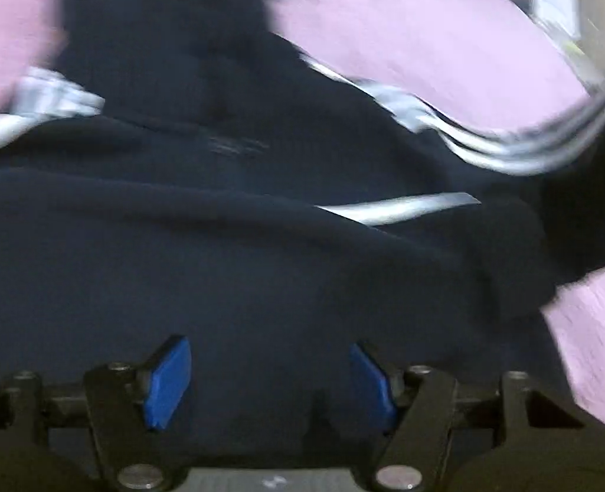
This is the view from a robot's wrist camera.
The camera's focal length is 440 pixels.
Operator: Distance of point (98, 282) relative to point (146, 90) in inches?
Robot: approx. 6.2in
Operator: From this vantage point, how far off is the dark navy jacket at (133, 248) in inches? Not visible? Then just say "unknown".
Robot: approx. 9.3in
